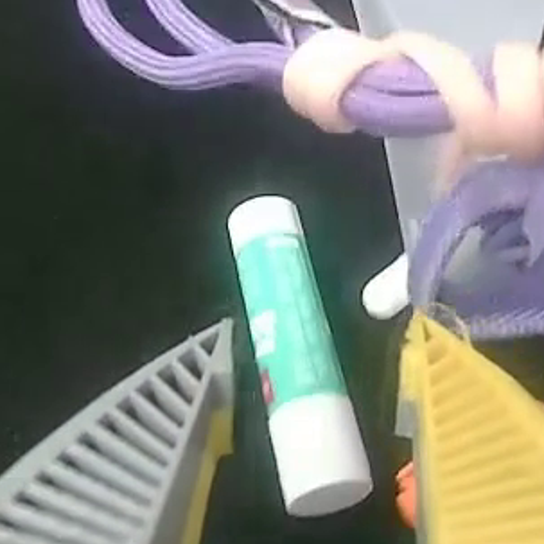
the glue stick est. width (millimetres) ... 19
